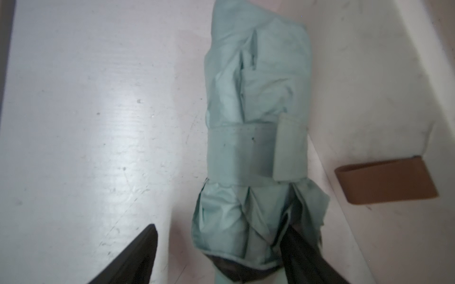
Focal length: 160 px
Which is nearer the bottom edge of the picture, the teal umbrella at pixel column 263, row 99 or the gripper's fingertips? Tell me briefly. The gripper's fingertips are closer to the bottom edge than the teal umbrella at pixel column 263, row 99.
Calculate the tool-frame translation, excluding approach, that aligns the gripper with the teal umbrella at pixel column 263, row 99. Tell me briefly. The gripper should go 22 mm right and 69 mm up.
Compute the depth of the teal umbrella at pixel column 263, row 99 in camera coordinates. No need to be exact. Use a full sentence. In camera coordinates, the teal umbrella at pixel column 263, row 99 has a depth of 84 mm.
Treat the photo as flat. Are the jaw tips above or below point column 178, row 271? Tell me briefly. In the photo, the jaw tips are above point column 178, row 271.
